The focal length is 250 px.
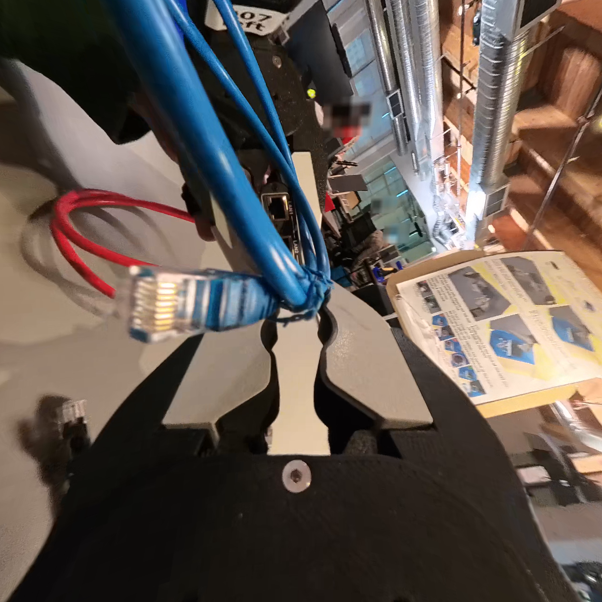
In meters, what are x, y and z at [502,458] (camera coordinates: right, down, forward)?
(0.045, 0.035, 0.056)

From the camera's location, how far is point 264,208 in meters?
0.147

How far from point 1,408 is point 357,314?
17.1 cm

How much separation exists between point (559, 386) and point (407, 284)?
31.3cm

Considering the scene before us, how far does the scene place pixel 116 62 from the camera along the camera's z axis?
17.8cm

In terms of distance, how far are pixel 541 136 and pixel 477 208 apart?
1.252 metres

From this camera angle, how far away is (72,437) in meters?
0.127

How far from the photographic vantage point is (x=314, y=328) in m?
0.498

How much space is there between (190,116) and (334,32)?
6254 mm

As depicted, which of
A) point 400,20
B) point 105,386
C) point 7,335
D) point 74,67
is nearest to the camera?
point 7,335

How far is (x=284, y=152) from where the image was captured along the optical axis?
5.89 inches

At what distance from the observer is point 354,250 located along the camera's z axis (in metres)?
4.201

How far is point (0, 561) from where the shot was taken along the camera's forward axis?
0.338 ft

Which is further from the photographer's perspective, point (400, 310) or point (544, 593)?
point (400, 310)

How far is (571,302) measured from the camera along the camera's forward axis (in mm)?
523

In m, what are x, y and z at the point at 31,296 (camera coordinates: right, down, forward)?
(-0.155, -0.003, 0.147)

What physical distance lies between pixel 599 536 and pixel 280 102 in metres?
7.286

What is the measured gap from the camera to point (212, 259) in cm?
31.0

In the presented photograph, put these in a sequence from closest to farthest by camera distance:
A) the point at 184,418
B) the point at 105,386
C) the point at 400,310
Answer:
the point at 184,418 < the point at 105,386 < the point at 400,310

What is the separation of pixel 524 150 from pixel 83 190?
5636 mm

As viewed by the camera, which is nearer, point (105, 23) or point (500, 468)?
point (500, 468)

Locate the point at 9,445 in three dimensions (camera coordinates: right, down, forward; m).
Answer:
(-0.134, 0.067, 0.117)

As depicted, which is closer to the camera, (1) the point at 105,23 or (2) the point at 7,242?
(2) the point at 7,242
